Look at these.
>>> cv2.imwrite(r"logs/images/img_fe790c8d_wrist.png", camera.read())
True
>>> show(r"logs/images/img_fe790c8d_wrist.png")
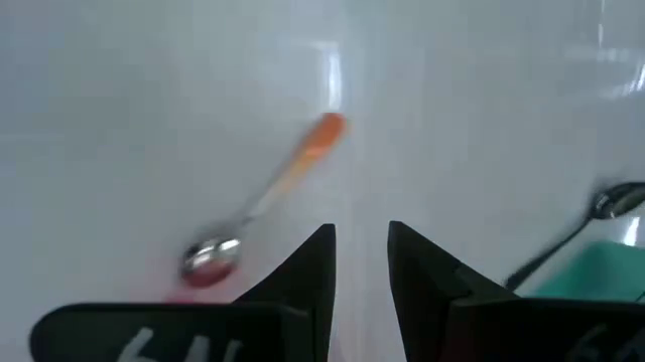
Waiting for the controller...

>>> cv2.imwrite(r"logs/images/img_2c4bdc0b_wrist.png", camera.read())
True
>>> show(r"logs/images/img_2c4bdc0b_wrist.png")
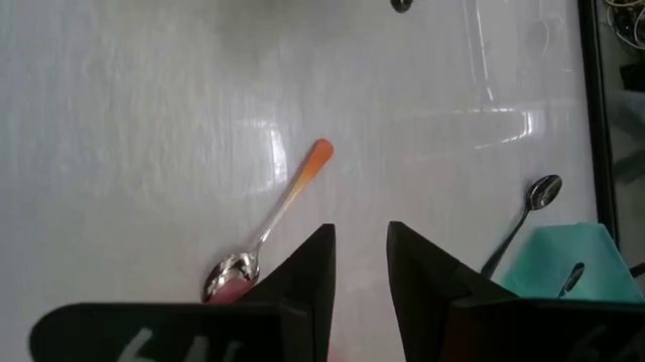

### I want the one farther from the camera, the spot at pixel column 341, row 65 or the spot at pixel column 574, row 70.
The spot at pixel column 574, row 70.

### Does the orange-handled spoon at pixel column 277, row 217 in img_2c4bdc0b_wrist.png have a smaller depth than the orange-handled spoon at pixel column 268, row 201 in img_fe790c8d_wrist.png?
Nope.

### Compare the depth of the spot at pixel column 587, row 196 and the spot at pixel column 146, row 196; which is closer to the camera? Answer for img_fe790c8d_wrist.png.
The spot at pixel column 146, row 196.

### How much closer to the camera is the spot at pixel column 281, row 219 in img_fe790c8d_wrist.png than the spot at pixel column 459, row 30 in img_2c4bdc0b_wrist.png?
13.1 cm.

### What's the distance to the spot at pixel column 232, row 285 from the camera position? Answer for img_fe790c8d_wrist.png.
24.4 cm.

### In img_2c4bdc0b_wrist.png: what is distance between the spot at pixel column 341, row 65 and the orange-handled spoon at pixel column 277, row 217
15.3 cm.

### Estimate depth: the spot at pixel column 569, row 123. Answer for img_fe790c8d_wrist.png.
29.5 cm.

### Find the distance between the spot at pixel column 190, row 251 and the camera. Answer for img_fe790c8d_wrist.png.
22.9 cm.

